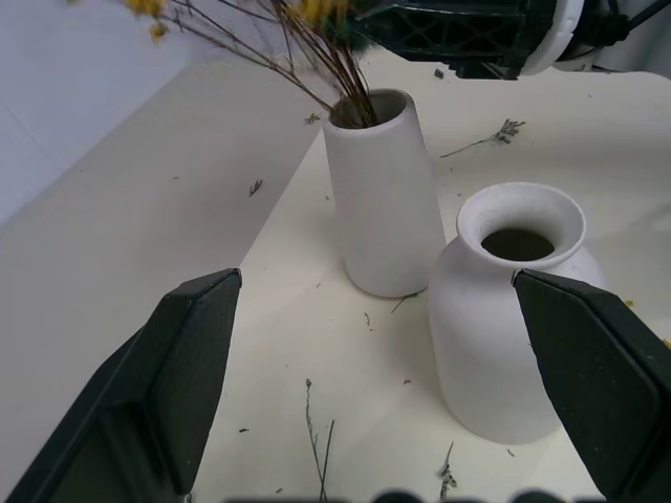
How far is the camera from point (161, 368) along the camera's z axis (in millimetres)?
62

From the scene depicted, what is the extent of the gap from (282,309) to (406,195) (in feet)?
0.467

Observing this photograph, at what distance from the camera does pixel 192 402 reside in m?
0.070

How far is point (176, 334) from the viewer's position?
0.219ft

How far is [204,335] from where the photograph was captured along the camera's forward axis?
0.076m

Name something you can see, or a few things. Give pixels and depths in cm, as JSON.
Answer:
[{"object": "vases", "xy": [382, 200], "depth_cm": 25.1}]

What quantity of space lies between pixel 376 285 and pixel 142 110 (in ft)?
2.073

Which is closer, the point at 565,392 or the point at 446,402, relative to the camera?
the point at 565,392

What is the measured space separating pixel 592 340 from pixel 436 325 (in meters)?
0.117

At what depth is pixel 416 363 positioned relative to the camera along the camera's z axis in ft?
0.891

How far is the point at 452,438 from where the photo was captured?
0.235 m

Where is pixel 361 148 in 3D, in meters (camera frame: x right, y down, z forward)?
(0.015, -0.059, 0.230)

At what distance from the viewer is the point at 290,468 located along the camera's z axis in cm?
24.6

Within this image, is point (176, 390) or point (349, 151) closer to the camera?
point (176, 390)

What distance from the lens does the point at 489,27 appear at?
0.536 ft

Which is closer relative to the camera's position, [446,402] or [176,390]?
[176,390]

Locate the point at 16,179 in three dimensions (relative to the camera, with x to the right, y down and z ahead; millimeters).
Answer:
(-422, -99, 539)

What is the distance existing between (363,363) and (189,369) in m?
0.224
